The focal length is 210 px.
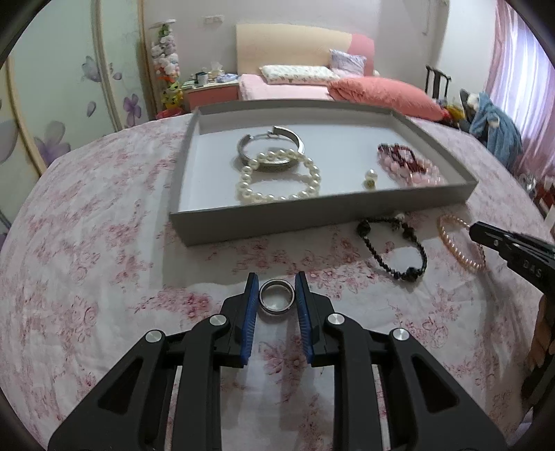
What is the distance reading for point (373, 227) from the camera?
6.53 inches

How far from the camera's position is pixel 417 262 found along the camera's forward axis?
0.144 m

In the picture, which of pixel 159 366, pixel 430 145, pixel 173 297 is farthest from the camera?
pixel 430 145

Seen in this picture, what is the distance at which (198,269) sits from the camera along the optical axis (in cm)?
13.6

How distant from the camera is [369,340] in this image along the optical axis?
65mm

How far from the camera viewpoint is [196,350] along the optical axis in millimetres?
57

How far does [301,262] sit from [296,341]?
0.054 meters

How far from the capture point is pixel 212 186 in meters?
0.189

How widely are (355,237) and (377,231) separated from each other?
22 mm

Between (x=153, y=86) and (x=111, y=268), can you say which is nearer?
(x=111, y=268)

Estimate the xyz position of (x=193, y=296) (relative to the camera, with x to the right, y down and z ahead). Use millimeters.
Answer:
(-53, 45, 123)

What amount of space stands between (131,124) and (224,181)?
168.1cm

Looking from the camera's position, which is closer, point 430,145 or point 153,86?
point 430,145

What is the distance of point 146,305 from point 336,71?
2.265 m

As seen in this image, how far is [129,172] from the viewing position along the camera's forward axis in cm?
20.9

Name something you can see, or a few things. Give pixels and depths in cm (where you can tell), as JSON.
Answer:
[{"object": "black bead bracelet", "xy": [395, 247]}, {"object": "pink floral cloth", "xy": [86, 243]}, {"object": "grey tray", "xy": [312, 218], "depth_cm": 15.0}, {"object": "silver bangle", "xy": [270, 147]}, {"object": "nightstand", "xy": [207, 93], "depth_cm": 153.4}, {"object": "white pearl bracelet", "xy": [278, 180]}]

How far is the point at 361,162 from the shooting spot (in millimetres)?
226

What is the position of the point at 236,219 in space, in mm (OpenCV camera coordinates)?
(-25, -4, 135)
